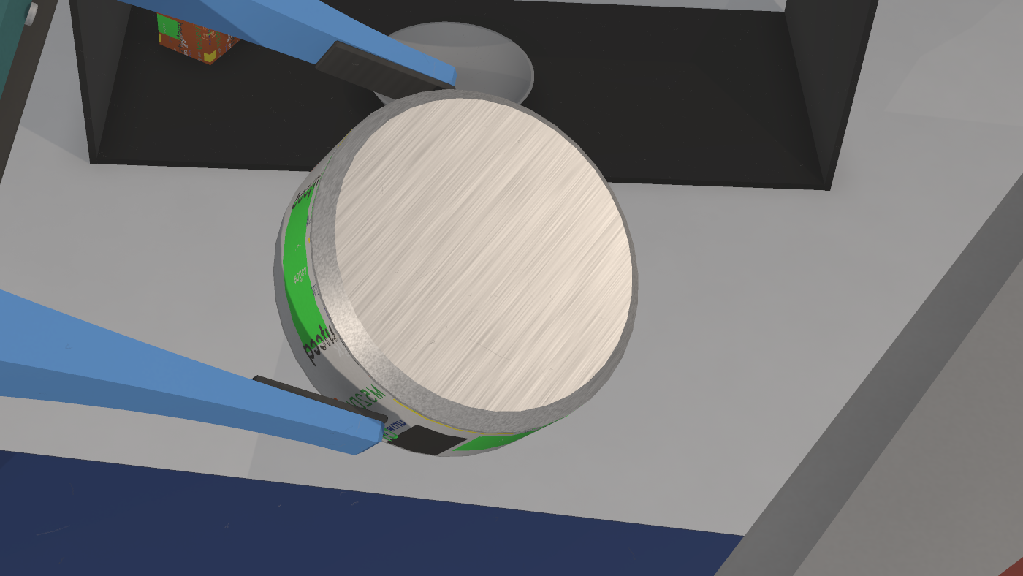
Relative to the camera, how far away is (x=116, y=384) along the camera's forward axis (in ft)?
1.22

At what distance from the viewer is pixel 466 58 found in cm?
185.6

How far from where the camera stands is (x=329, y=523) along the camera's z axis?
596mm

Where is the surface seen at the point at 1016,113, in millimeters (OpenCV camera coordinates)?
(542, -187, 1883)

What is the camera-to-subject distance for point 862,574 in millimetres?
192

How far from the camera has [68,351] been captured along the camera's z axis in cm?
36.5

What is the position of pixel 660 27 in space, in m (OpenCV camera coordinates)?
(0.165, -0.288, 1.941)

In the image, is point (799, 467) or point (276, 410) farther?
point (276, 410)

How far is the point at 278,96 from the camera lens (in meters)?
1.81

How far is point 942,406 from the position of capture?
211 mm

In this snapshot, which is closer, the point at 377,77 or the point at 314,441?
the point at 314,441

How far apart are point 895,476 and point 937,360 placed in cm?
4.5

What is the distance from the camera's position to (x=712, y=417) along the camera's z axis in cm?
153.7

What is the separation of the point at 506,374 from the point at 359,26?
0.09 metres

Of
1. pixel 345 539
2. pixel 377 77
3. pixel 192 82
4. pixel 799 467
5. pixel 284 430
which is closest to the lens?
pixel 799 467

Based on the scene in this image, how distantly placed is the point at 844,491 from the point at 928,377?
0.03m

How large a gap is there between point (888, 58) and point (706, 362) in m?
0.54

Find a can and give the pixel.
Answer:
(457, 273)
